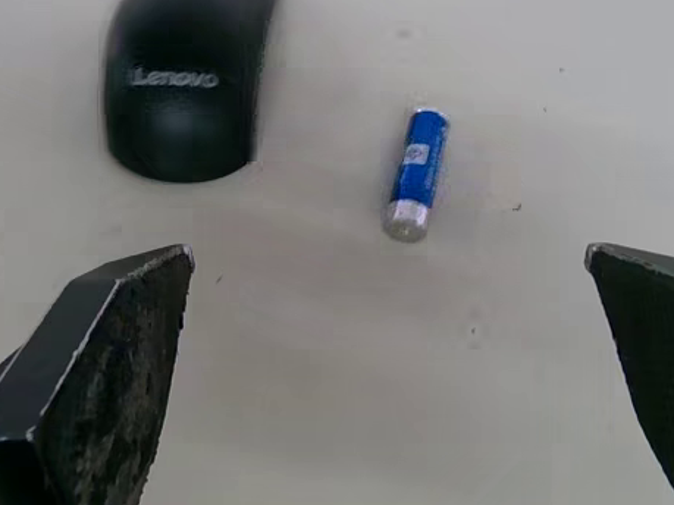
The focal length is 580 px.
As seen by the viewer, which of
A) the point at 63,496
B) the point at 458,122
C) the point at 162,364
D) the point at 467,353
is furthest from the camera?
the point at 458,122

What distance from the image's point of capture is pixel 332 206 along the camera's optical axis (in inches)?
7.36

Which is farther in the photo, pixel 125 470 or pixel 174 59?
pixel 174 59

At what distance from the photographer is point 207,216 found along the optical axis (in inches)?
7.23

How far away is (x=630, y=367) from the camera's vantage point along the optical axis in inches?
3.51

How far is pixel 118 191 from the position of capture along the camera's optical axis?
0.187 metres

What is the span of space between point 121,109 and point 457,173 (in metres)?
0.113

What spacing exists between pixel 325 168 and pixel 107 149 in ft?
0.241

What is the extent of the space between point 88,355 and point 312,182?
13.3 centimetres

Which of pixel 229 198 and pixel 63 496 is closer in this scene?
pixel 63 496

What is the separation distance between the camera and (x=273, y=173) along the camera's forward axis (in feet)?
0.632

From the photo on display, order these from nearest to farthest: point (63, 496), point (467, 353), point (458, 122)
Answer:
point (63, 496)
point (467, 353)
point (458, 122)

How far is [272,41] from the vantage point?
22.0 cm

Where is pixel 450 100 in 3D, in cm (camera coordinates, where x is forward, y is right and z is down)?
(21.0, 4.2, -5.6)

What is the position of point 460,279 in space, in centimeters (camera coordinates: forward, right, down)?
(17.6, 3.8, 0.8)

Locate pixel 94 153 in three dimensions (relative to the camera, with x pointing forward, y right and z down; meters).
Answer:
(0.194, -0.082, -0.034)

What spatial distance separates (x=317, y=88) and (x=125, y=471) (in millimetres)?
165

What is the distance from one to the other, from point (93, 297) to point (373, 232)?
12.1 centimetres

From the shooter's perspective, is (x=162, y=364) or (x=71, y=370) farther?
(x=162, y=364)

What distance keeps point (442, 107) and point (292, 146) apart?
57 millimetres

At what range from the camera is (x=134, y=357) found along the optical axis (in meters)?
0.075

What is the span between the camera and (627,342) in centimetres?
9.0

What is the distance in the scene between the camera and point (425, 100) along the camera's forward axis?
210 millimetres
